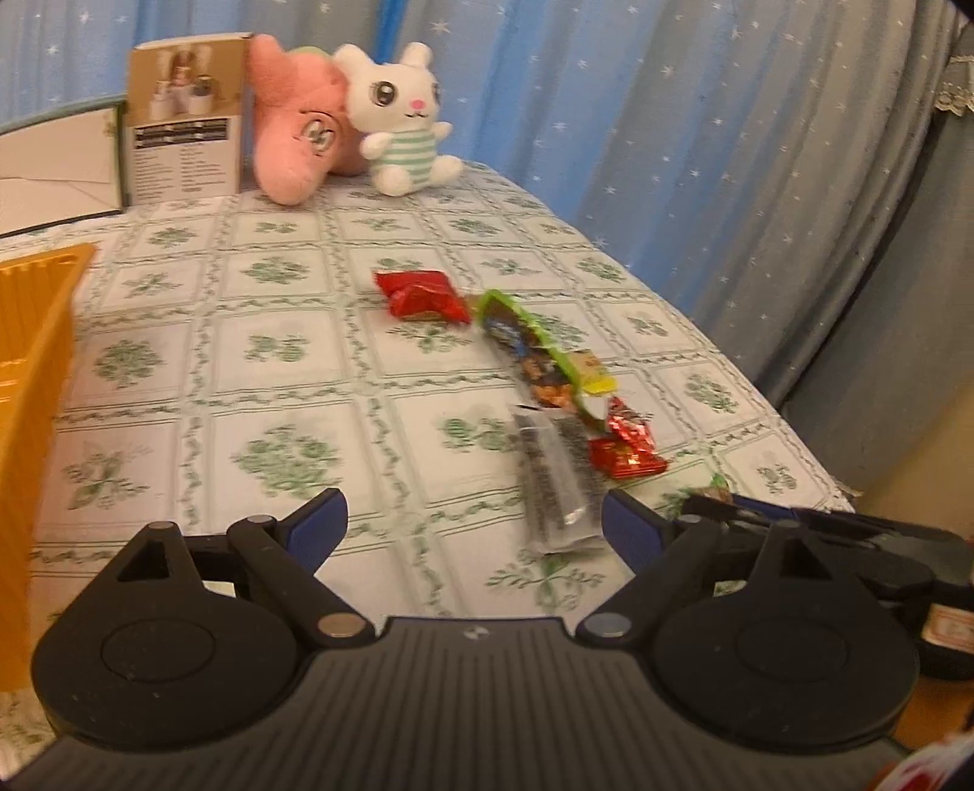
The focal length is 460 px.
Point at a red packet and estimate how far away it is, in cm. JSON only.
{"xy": [423, 295], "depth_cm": 29.6}
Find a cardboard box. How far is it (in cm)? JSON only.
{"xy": [185, 120], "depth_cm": 33.8}
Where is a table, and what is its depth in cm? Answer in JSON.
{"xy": [274, 365], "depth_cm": 24.7}
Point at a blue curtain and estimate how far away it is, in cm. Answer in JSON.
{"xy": [669, 120], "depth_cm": 66.6}
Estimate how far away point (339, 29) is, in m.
0.472
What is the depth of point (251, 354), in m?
0.249
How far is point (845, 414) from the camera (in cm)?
84.6
